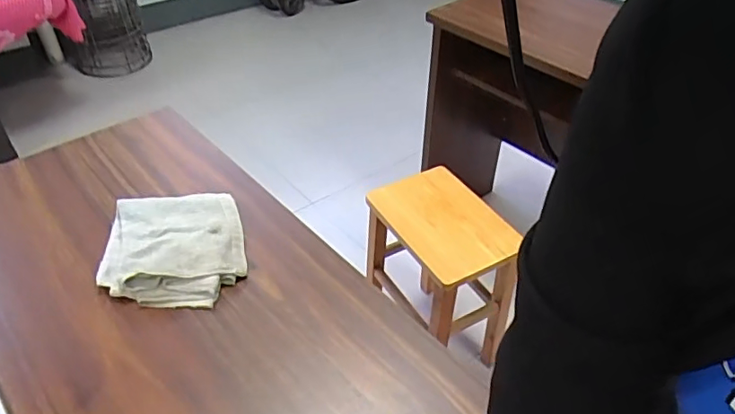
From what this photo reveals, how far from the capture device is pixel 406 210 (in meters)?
1.263

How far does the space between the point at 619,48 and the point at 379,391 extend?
43.6cm

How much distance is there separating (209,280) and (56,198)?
33.2 cm

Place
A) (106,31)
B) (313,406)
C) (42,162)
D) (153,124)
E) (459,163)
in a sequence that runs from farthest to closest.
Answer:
(106,31)
(459,163)
(153,124)
(42,162)
(313,406)

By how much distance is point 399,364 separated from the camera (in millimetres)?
613

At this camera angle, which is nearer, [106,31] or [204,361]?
[204,361]

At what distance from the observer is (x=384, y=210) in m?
1.273

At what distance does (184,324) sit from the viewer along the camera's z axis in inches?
26.05

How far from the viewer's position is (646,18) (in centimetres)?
25.7

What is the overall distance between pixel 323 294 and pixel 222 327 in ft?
0.418

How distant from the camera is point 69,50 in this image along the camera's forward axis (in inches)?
99.55

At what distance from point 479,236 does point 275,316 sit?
0.644 metres

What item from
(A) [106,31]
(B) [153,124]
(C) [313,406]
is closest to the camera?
(C) [313,406]

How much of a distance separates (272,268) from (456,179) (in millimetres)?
687

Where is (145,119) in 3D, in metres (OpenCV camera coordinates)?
(-0.397, -0.156, 0.997)

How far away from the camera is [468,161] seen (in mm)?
1854

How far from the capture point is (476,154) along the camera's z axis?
185.6 centimetres

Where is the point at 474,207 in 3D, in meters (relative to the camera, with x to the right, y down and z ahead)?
(0.245, 0.000, 1.276)

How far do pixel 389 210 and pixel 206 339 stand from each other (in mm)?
668

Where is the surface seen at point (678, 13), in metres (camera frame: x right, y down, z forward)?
(0.142, -0.088, 0.254)

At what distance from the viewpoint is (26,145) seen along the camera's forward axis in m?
2.201

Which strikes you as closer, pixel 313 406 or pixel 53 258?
pixel 313 406
